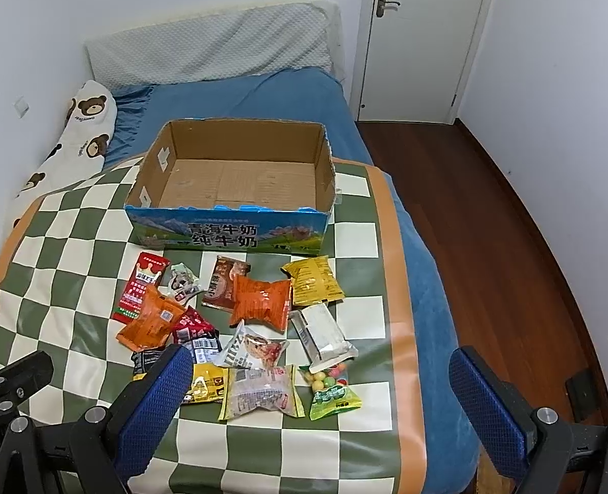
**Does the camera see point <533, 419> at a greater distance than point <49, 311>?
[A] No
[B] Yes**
A

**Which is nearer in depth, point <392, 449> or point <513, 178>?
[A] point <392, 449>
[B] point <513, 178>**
A

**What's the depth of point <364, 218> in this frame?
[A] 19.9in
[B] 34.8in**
A

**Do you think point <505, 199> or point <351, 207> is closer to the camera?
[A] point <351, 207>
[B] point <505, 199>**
A

